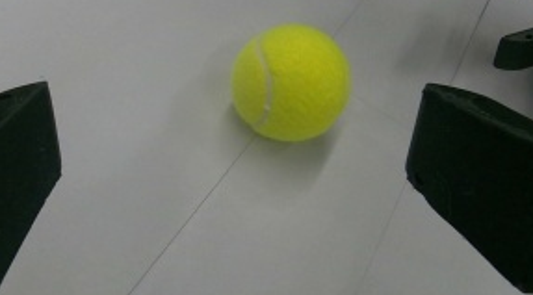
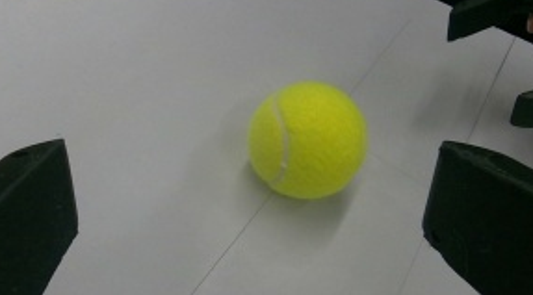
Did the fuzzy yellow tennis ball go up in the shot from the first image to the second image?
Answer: no
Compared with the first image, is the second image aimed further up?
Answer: yes
